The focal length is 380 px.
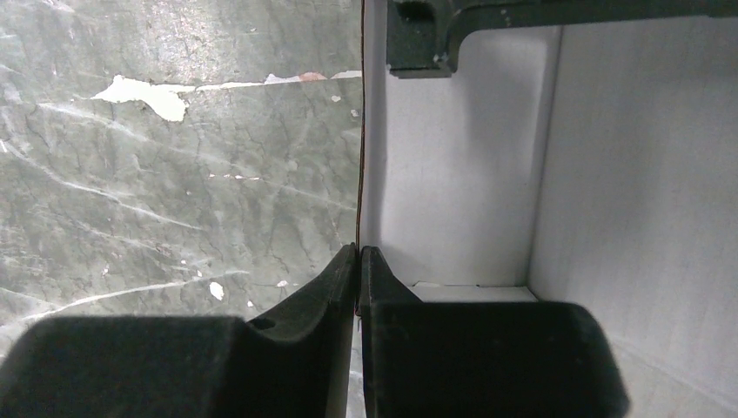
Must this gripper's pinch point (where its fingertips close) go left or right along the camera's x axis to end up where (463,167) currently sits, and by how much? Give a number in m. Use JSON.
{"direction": "right", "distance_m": 0.042}

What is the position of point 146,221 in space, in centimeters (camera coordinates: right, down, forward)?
(-9.5, 0.6, 15.6)

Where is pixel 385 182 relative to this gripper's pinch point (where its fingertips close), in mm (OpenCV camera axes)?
(10, -29, 7)

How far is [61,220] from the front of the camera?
0.503 ft

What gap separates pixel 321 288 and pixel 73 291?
0.13 metres

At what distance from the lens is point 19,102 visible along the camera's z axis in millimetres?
142

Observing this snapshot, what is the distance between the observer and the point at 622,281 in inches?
4.71

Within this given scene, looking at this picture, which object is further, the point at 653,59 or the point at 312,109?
the point at 312,109

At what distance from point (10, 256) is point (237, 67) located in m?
0.12

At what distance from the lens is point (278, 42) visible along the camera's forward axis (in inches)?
5.61

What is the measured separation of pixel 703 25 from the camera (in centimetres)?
9.6

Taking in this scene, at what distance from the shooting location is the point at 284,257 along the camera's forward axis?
6.40 inches

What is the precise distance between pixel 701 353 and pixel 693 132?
2.28 inches

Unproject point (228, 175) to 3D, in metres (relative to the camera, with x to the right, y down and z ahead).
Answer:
(-0.060, -0.013, 0.153)

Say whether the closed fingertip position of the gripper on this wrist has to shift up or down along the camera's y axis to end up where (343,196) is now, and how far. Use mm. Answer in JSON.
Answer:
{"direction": "up", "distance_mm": 23}

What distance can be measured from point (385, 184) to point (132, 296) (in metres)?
0.12

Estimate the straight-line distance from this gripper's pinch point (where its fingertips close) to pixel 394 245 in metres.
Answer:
0.02

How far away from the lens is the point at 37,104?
0.14 m

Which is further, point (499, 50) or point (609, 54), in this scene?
point (499, 50)

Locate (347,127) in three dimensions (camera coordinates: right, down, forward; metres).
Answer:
(-0.011, -0.032, 0.151)

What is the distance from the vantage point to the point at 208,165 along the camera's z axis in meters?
0.15

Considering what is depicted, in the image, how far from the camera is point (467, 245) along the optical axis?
6.37 inches

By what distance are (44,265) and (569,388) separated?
0.20m

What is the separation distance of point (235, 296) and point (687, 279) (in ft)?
0.53
